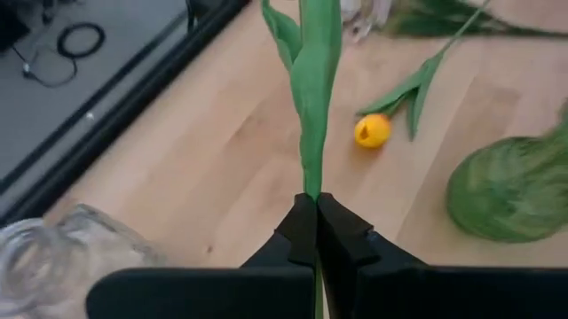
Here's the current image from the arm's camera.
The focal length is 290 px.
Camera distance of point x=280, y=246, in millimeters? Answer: 66 mm
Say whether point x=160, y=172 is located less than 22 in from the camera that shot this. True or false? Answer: true
